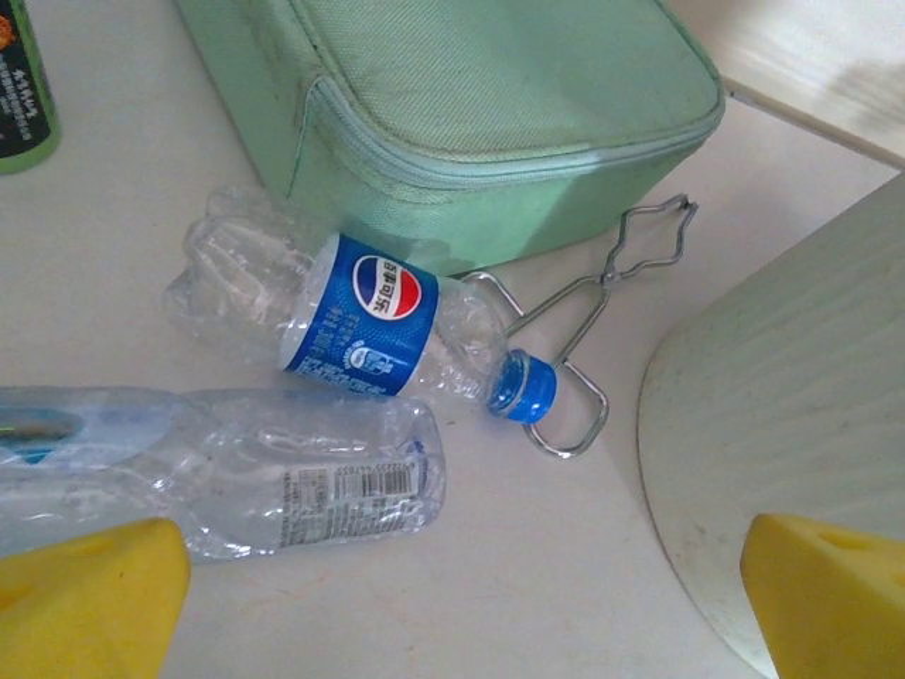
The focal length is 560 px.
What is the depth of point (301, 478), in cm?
16.6
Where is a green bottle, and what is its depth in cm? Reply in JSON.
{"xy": [30, 128], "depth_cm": 20.8}
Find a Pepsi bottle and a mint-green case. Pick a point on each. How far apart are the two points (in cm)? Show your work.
Pepsi bottle: at (316, 304), depth ≈ 18.7 cm
Mint-green case: at (457, 133), depth ≈ 19.8 cm
Difference across the image ≈ 7.8 cm
Depth difference = 19.8 - 18.7 = 1.1 cm
Total distance = sqrt(difference across the image^2 + depth difference^2) = sqrt(7.8^2 + 1.1^2) = 7.9 cm
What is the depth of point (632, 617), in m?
0.249
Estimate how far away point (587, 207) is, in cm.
28.0
